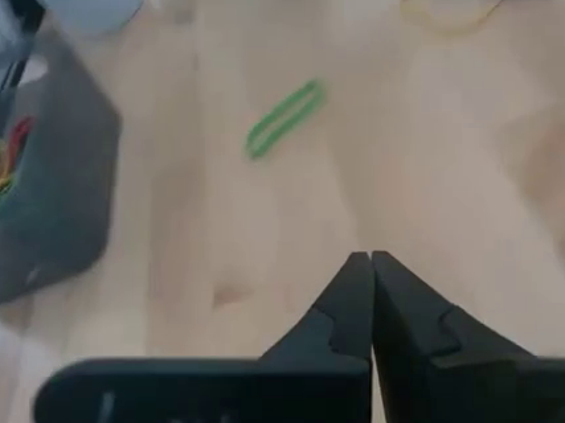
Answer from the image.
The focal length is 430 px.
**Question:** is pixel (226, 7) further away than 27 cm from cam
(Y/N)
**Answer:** Y

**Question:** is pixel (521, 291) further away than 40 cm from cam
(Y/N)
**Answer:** N

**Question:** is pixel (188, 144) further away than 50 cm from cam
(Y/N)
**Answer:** N

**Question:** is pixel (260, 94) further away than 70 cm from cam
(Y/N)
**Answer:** N

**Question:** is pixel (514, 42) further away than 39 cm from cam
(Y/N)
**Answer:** N

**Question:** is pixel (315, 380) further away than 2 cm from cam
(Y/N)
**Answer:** Y

